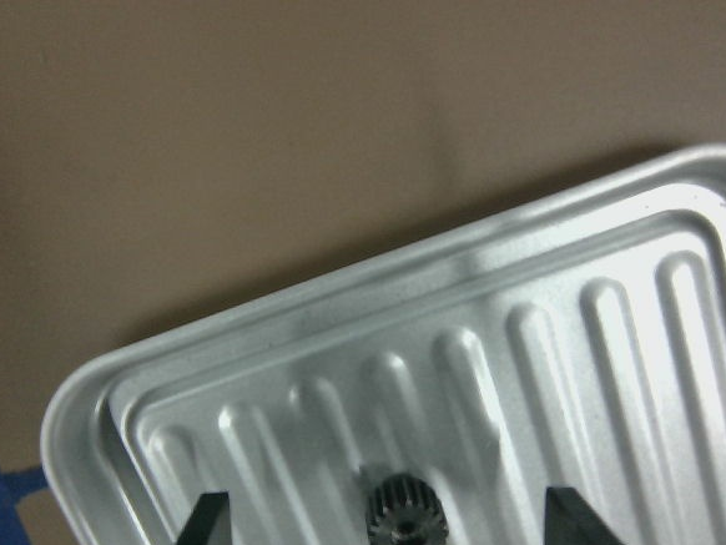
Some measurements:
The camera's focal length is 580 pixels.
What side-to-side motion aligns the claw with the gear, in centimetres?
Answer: right: 0.5cm
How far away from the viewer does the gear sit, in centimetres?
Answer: 15.2cm
